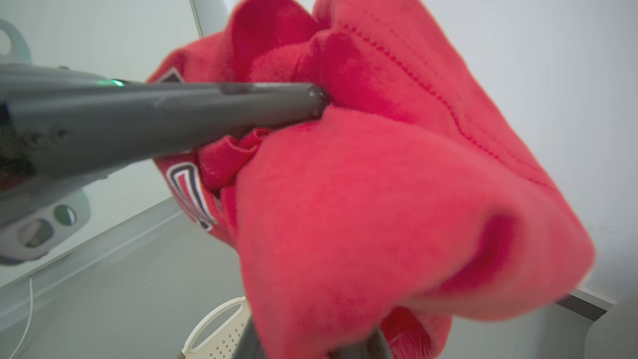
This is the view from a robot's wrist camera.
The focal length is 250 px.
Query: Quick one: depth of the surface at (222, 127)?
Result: 2.5 inches
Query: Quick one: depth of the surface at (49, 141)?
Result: 2.0 inches
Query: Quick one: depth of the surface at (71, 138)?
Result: 2.1 inches
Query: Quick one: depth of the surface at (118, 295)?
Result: 24.3 inches
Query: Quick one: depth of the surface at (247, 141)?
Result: 2.7 inches
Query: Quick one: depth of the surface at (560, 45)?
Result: 12.6 inches
